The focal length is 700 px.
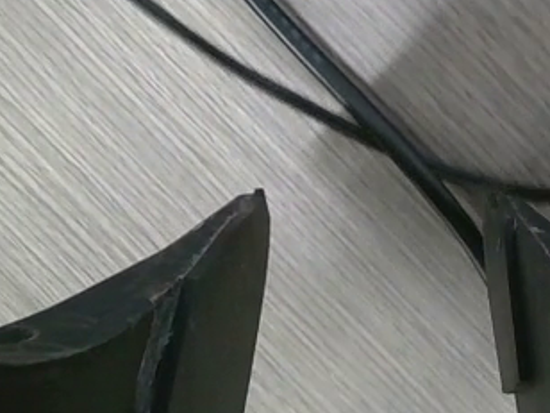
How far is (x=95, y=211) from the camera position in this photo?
20.8 cm

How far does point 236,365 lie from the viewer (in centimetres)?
12.7

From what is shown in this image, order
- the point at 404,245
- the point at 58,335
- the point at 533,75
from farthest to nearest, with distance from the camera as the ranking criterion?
the point at 404,245 → the point at 533,75 → the point at 58,335

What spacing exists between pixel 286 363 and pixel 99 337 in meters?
0.127

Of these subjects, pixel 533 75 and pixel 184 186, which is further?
pixel 184 186

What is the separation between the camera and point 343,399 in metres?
0.196

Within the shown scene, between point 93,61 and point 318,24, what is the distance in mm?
65

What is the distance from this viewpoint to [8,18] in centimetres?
19.4

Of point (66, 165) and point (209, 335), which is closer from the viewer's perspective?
point (209, 335)

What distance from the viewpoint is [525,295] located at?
0.367 ft

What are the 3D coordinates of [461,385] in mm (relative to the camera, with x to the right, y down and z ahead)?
(47, 45, 178)

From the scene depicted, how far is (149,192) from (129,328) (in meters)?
0.118

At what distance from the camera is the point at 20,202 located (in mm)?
220

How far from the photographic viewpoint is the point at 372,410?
193 mm

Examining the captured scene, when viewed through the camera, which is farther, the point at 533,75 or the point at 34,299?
the point at 34,299

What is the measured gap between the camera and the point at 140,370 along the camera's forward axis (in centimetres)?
8.1

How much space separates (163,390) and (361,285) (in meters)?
0.096

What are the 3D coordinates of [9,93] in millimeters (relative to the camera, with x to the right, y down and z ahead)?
(-72, -32, 205)

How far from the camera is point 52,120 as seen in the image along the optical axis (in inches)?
7.93

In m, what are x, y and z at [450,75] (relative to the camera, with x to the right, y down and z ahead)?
(0.038, -0.028, 0.146)

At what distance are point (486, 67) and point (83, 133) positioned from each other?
11.2cm

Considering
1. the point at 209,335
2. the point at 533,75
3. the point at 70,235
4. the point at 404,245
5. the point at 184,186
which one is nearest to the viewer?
the point at 209,335

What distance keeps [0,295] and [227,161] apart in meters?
0.102
